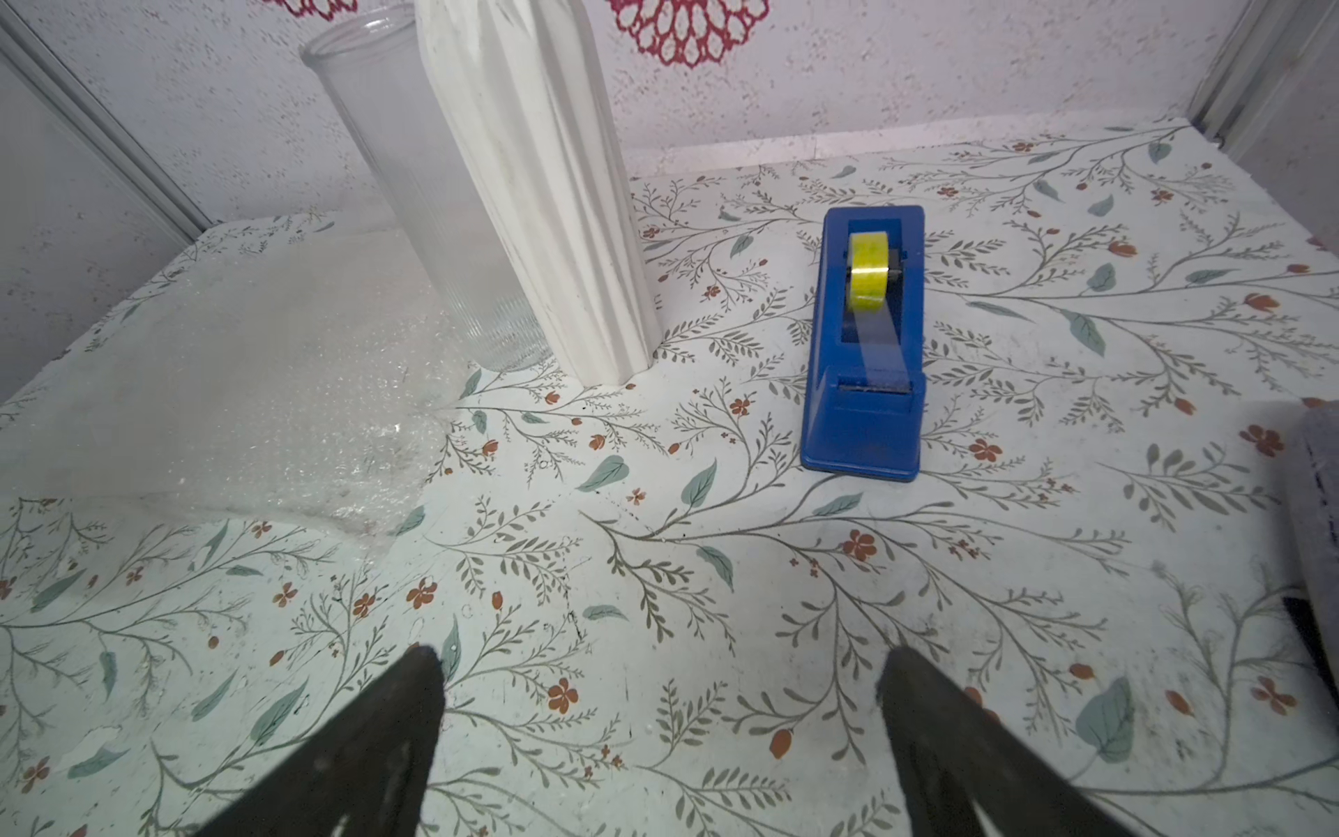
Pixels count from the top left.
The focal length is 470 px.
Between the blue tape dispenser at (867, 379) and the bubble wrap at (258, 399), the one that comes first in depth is the blue tape dispenser.
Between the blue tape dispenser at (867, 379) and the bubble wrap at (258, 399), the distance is 48.4 centimetres.
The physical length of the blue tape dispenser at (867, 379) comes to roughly 15.6 centimetres.
